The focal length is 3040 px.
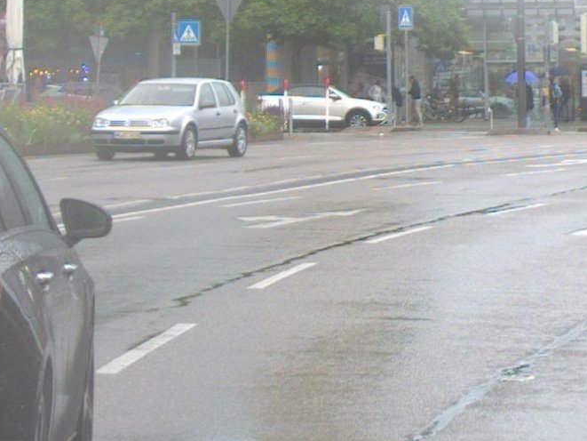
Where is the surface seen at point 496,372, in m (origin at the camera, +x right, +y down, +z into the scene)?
(1.05, 0.78, 15.84)

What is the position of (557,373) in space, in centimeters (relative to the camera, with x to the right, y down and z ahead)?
(138, 79, 1595)

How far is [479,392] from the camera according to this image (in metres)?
15.0

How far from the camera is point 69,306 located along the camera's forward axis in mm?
7657

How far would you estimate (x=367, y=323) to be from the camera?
60.7 feet

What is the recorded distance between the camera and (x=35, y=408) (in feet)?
24.4

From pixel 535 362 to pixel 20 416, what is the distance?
30.0 ft

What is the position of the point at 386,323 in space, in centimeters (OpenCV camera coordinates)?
(57, 62, 1865)

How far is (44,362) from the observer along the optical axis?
307 inches

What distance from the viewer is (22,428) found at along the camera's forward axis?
759 cm

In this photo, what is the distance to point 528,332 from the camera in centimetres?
1822

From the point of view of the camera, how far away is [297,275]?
23032 millimetres

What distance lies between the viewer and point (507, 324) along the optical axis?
1894cm
